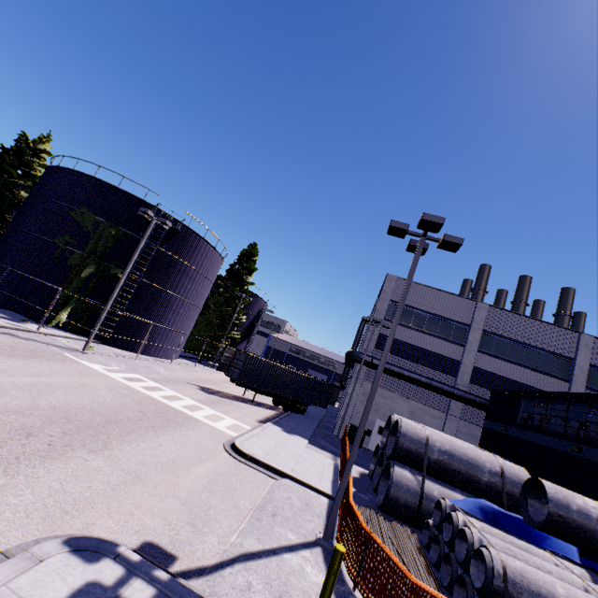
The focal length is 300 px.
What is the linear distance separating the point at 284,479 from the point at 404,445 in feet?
18.0

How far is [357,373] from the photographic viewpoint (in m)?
26.0

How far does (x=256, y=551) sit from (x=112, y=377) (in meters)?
13.7

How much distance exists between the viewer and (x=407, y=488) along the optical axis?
39.4 feet

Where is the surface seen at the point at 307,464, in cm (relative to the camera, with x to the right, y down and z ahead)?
(42, 782, 1410)

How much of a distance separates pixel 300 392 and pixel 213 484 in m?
18.9

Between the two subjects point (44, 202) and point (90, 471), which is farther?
point (44, 202)

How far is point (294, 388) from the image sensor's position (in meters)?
27.4

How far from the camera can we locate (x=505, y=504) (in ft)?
38.8

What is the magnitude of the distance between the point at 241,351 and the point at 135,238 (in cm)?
1306

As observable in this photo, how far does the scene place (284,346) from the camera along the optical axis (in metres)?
75.2

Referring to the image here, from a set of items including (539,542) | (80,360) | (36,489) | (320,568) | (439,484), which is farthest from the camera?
(80,360)

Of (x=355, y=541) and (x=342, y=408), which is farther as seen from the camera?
(x=342, y=408)

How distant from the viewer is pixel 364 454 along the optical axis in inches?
878

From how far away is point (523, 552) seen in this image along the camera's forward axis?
26.4ft

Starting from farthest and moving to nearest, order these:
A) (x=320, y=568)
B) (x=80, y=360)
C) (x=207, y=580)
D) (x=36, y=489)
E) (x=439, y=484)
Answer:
1. (x=80, y=360)
2. (x=439, y=484)
3. (x=320, y=568)
4. (x=36, y=489)
5. (x=207, y=580)

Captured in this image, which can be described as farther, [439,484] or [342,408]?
[342,408]

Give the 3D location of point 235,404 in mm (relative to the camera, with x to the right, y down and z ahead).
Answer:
(-4749, 7916, 22516)

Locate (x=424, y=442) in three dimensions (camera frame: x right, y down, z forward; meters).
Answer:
(5.60, 6.39, 13.31)

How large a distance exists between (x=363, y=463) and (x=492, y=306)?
690 inches

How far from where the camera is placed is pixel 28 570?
4312 mm

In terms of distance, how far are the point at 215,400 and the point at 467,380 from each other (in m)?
20.1

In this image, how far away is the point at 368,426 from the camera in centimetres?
2497
